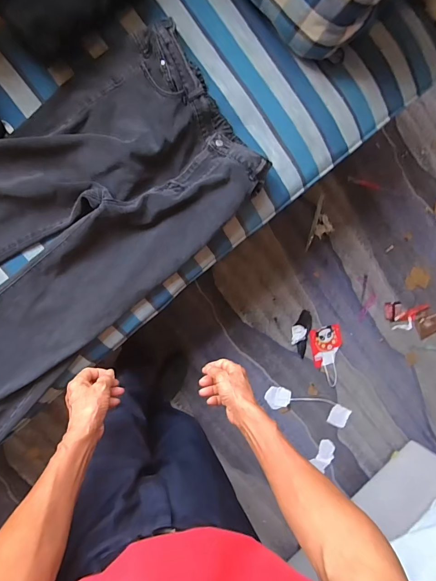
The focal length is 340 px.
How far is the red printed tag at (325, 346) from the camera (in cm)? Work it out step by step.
Endpoints: (322, 327), (330, 365)
True span ~ 14.7 cm
Span in the image = sqrt((330 - 322)**2 + (365 - 327)**2) = 39 px
Distance from the camera = focal length * true span / span in the image = 340 * 14.7 / 39 = 128.2 cm
